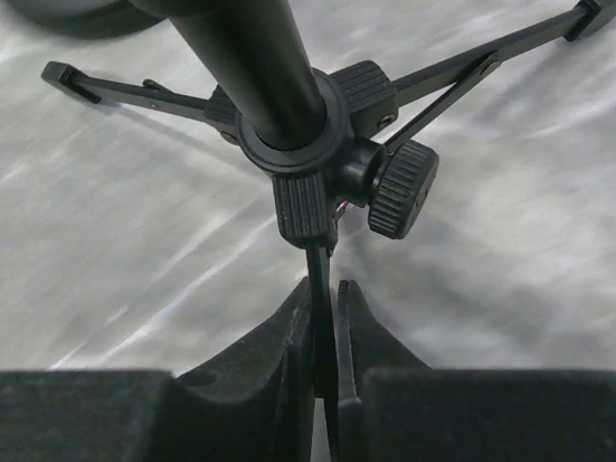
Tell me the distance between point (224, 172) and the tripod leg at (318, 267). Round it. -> Approximately 7 cm.
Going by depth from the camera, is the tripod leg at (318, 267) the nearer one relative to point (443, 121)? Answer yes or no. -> Yes.
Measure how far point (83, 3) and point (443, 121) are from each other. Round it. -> Approximately 14 cm.
